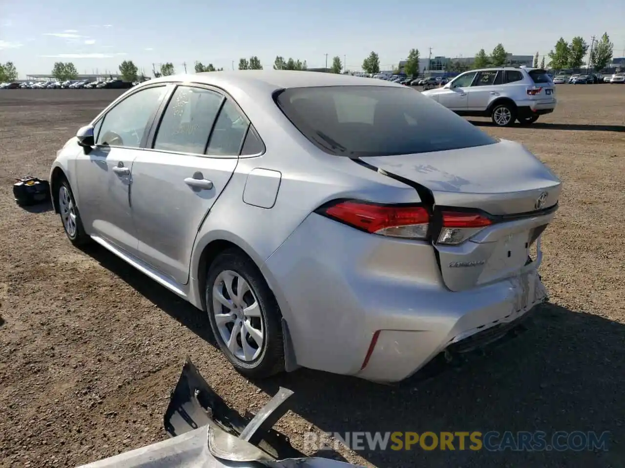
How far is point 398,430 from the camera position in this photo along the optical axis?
2.52m

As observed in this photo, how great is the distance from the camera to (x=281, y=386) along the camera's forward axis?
286cm

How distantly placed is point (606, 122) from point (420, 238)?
54.1 feet

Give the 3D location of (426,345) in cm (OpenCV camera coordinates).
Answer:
(50, 49, 222)

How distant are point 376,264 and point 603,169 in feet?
25.4

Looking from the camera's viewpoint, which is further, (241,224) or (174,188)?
(174,188)

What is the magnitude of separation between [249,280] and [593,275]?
3.13 metres

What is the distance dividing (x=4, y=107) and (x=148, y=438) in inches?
1400

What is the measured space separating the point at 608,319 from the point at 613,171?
18.7ft

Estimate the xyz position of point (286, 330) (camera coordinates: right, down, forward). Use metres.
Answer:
(-0.13, 0.47, 2.50)

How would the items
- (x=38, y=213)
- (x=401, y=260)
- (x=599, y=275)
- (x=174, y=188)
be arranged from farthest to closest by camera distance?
(x=38, y=213) > (x=599, y=275) > (x=174, y=188) > (x=401, y=260)

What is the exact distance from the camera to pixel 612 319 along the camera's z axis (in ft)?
11.6

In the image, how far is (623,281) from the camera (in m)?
4.13

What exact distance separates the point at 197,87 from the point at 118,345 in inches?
68.7

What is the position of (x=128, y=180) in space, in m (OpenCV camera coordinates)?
(-1.30, -0.38, 3.62)

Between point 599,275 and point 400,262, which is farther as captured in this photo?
point 599,275

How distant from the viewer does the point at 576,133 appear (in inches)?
522

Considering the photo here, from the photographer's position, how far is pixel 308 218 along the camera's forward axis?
2318 millimetres

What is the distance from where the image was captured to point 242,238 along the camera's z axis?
258cm

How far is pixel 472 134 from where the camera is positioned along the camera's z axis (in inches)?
122

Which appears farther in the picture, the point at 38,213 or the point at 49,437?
the point at 38,213

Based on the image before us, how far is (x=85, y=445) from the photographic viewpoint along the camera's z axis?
2424 millimetres

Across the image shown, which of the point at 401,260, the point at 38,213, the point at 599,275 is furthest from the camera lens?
the point at 38,213
